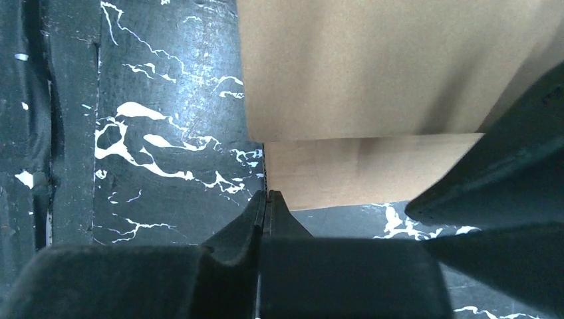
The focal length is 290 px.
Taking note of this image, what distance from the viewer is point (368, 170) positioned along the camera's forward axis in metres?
0.167

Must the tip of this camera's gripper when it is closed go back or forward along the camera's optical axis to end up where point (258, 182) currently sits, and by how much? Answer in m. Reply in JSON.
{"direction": "forward", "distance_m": 0.029}

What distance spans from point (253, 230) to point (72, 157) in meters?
0.153

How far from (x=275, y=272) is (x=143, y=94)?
154mm

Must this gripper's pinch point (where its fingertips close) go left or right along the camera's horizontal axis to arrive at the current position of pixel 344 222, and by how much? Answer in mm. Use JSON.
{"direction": "right", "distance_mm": 49}

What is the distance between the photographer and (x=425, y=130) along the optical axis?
16.0 cm

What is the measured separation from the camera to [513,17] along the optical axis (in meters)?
0.133

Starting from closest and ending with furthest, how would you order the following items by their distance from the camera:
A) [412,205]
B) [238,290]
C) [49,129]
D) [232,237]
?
[238,290], [232,237], [412,205], [49,129]

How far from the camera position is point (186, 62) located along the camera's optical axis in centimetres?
15.1

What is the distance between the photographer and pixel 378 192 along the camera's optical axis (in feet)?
0.566

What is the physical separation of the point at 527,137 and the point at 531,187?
0.74 inches

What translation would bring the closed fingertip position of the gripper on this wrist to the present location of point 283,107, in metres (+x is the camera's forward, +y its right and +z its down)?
(0.000, 0.008, -0.046)

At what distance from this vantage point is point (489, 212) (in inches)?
4.23

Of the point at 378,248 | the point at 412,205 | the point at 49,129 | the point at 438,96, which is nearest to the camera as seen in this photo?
the point at 378,248

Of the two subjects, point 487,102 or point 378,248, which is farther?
point 487,102

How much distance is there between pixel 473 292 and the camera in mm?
216

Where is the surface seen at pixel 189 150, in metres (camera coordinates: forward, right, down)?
(0.170, -0.055, -0.007)

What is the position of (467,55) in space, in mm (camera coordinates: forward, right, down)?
(140, 91, -53)

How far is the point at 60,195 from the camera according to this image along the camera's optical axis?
0.612 feet

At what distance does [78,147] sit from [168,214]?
0.069m

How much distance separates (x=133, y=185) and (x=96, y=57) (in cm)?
7.6

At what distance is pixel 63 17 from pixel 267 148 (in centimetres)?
12.5

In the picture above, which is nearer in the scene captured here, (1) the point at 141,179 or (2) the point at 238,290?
(2) the point at 238,290

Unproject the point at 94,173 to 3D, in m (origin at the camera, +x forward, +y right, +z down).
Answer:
(0.173, -0.114, 0.006)

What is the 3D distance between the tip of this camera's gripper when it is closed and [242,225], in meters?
0.055

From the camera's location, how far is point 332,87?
0.143m

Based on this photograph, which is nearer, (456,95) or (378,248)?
(378,248)
